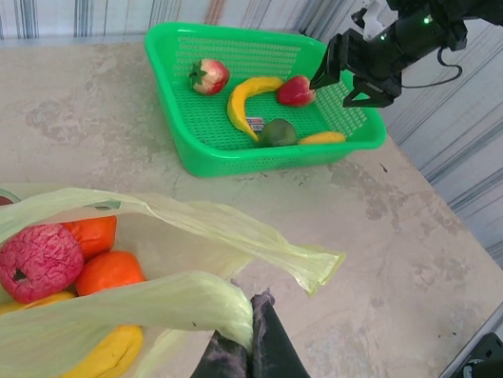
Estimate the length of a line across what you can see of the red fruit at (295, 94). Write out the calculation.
Physical span: about 5.5 cm
Endpoints: (288, 80), (301, 106)
Span in pixels = sqrt((301 - 288)^2 + (106 - 80)^2) = 29 px
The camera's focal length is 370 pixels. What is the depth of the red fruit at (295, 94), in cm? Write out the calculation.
Depth = focal length * physical span / span in pixels = 370 * 5.5 / 29 = 70.2 cm
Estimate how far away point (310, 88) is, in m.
0.558
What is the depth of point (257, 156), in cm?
48.6
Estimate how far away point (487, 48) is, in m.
0.673
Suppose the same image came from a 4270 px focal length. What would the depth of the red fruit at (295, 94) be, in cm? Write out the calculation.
Depth = focal length * physical span / span in pixels = 4270 * 5.5 / 29 = 809.8 cm
